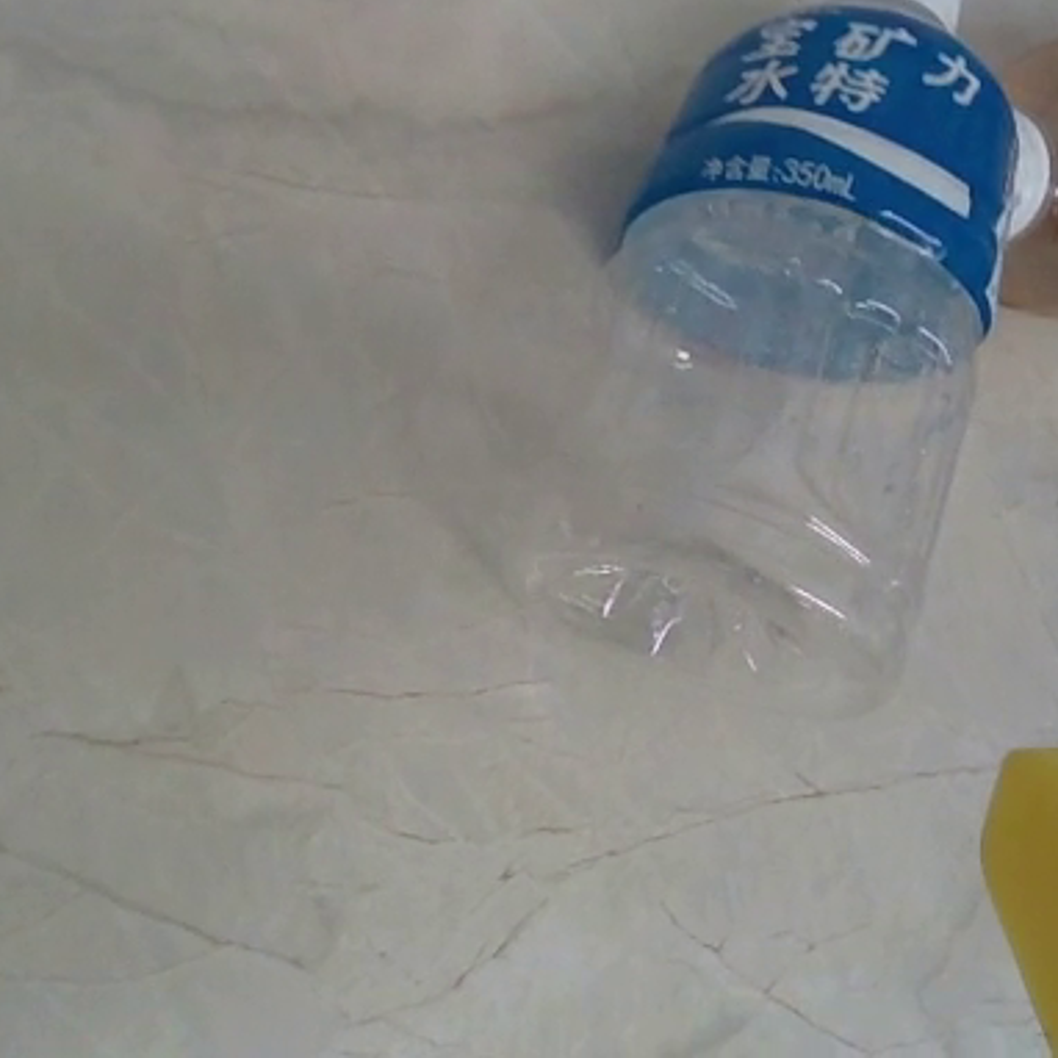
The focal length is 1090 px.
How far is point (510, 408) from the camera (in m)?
0.207
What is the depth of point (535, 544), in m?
0.203
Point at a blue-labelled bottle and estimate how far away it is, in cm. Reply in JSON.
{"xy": [740, 510], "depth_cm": 15.6}
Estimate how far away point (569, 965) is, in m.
0.189
